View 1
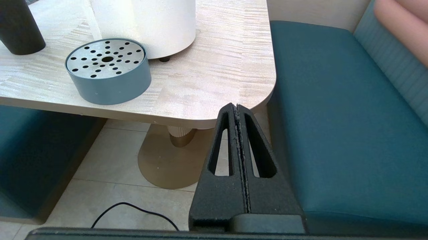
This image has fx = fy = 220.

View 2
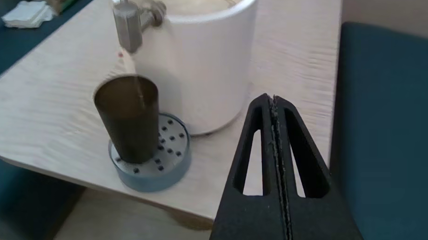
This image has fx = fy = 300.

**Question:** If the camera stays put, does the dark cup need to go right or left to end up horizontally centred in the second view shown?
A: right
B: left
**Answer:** A

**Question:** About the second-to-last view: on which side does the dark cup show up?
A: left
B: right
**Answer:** A

